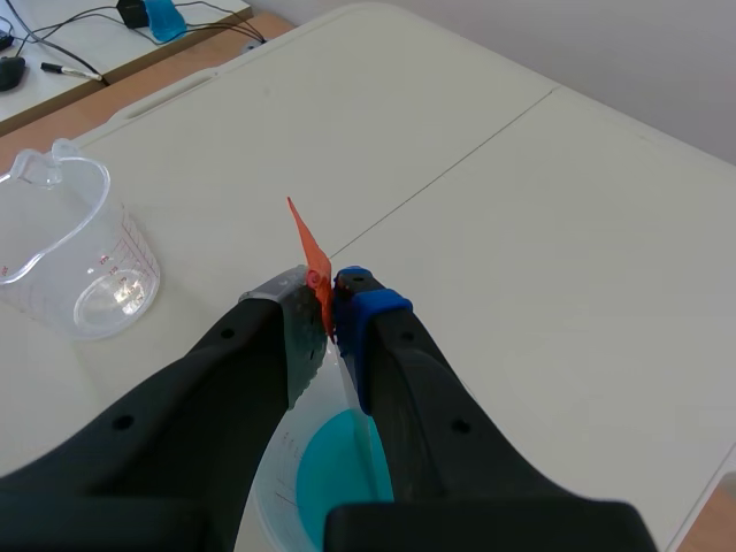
Range to the surface at (x=268, y=267)? (Unit: m) Roughly is fine.
0.32m
I'd like the distance from the camera to the surface at (x=465, y=129). (Unit: m) Roughly is fine.
0.39m
How far away from the viewer does the surface at (x=85, y=115) sit? (Unit: m) Roughly is fine.
0.78m
Does the surface at (x=697, y=100) appear closer to the camera than the surface at (x=271, y=484) in this picture? (yes/no)
No
Which is farther out, the surface at (x=329, y=473) or the surface at (x=133, y=182)?
The surface at (x=133, y=182)
